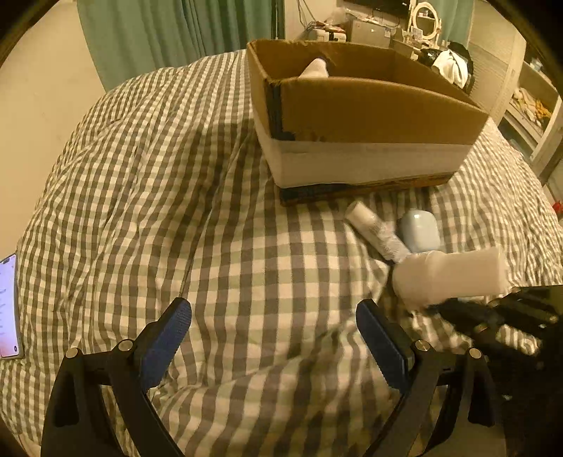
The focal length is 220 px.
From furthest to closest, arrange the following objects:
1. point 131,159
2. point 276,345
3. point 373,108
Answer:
1. point 131,159
2. point 276,345
3. point 373,108

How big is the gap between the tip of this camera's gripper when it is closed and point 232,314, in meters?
0.040

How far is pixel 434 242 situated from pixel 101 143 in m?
0.466

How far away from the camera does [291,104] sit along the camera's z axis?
3.98 inches

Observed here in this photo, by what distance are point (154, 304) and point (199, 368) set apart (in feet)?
0.229

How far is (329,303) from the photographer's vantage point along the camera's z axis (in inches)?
5.83

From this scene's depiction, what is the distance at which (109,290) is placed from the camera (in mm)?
162

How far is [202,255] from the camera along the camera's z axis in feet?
0.590

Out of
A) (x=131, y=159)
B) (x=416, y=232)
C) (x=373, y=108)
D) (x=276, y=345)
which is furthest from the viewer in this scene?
(x=131, y=159)

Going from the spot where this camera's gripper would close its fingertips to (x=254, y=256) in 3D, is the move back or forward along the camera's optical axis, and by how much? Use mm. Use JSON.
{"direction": "forward", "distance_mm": 35}

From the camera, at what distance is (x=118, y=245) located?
0.183m

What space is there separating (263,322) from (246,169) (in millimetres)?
163

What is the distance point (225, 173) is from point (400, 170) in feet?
0.599

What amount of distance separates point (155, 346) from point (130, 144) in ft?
1.019

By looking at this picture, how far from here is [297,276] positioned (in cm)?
15.4

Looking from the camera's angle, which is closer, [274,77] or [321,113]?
[321,113]

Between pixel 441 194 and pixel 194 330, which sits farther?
pixel 441 194

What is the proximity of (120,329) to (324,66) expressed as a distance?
1.218 feet

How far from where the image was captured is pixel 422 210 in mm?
208

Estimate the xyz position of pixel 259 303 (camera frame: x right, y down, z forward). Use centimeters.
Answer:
(-1.1, 4.5, 14.8)

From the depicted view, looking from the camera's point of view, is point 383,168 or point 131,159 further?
point 131,159

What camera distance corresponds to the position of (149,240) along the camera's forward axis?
7.24 inches

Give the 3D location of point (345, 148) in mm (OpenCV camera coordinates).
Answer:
(47, -62, 132)

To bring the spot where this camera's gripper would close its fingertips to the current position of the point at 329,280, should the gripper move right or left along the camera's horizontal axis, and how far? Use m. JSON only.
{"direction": "right", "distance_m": 0.040}

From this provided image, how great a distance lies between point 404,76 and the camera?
0.648 feet

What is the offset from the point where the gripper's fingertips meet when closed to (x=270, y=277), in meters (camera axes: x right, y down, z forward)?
(-0.003, -0.007, 0.025)

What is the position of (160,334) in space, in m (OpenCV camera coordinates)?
(-0.046, 0.038, 0.071)
